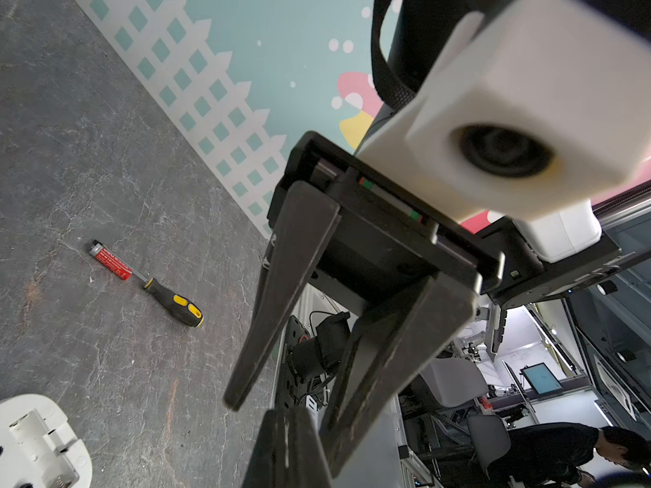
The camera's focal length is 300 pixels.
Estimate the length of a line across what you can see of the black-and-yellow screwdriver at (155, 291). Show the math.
True span ≈ 15.2 cm
Edge pixels: (90, 250), (202, 321)
Span in the image = √((202 - 90)² + (321 - 250)²) = 133 px
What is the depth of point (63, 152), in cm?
36.5
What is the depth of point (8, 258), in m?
0.271
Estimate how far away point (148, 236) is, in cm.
41.8
